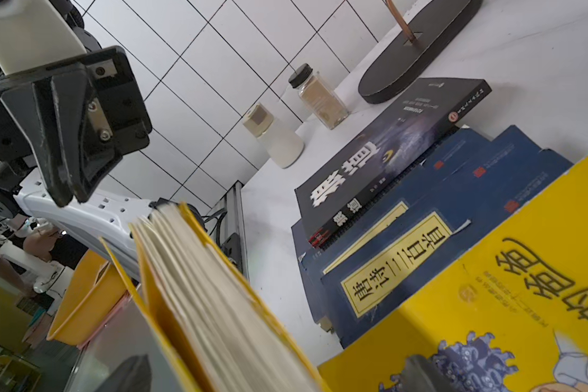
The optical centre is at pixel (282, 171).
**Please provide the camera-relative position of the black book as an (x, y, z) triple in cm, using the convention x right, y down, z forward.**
(15.4, -5.7, 35.7)

